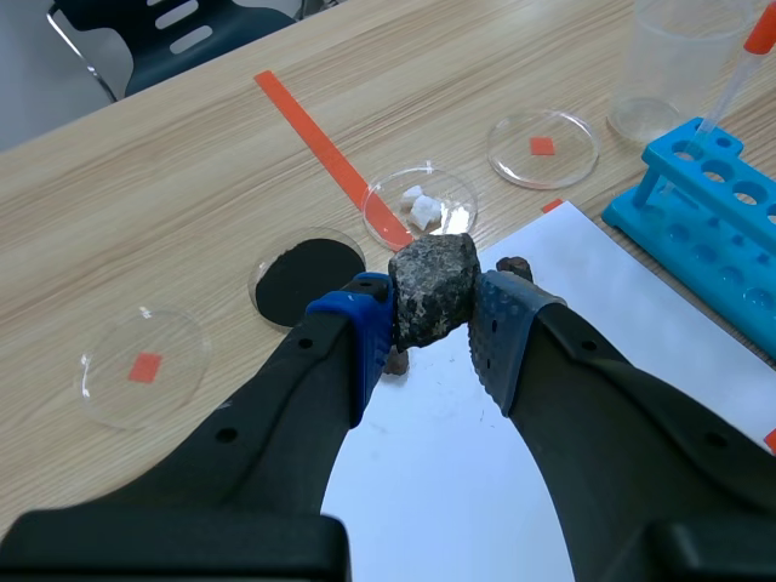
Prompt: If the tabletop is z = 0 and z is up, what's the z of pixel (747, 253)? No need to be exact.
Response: It's 2 cm up.

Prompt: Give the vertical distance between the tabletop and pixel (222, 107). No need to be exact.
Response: Its height is 0 cm.

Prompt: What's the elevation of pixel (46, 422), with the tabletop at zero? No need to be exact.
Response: Its height is 0 cm.

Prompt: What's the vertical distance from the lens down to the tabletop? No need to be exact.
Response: The camera is at 28 cm.

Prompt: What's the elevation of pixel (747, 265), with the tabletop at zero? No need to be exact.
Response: It's 2 cm up.

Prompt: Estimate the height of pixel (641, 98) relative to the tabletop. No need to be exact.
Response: It's 4 cm up.

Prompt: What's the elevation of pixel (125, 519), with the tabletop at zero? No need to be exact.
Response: Its height is 23 cm.

